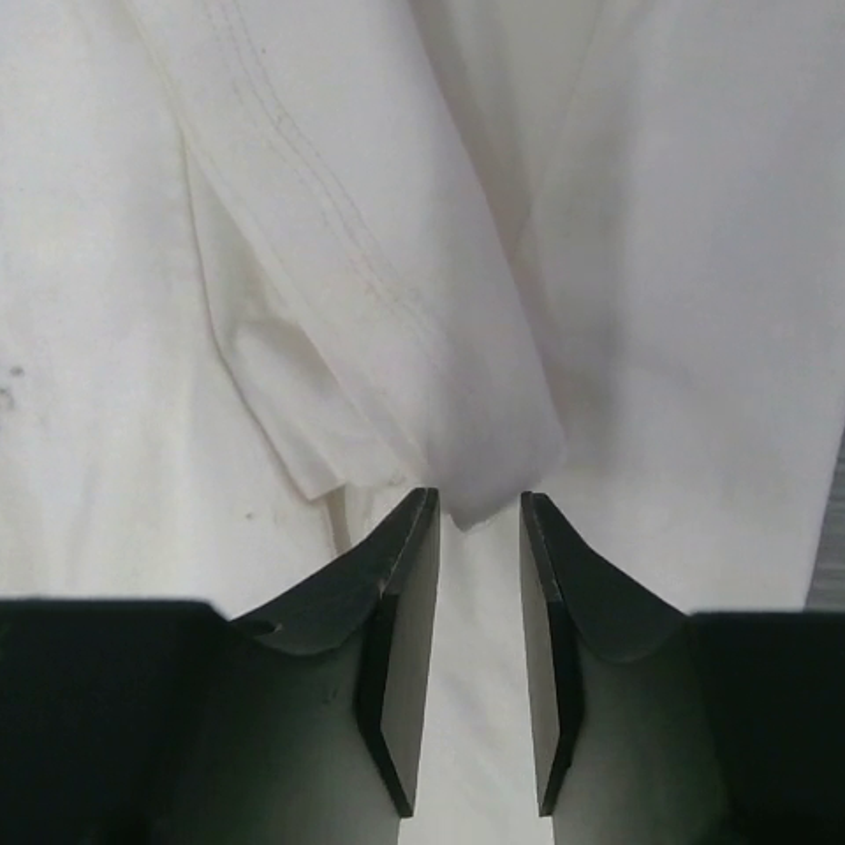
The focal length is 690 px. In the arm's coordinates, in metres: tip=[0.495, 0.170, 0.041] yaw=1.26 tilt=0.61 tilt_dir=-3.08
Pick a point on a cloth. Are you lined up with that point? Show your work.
Cloth: at (277, 264)
Going straight down, the gripper lands at: (479, 498)
Offset right in the image ~ -0.043 m
Offset up in the image ~ 0.049 m
Image right, in the arm's axes = (cos(yaw), sin(yaw)) = (cos(1.26), sin(1.26)) = (0.306, 0.952)
Image up, in the arm's axes = (-sin(yaw), cos(yaw)) = (-0.952, 0.306)
Move = offset right * image right + offset up * image up = -0.043 * (0.306, 0.952) + 0.049 * (-0.952, 0.306) = (-0.060, -0.026) m
New position = tip + move = (0.495, 0.170) + (-0.060, -0.026) = (0.435, 0.144) m
Length of the move = sqrt((-0.060)**2 + (-0.026)**2) = 0.065 m
Lined up (within 0.02 m)? 0.065 >= 0.02, so no
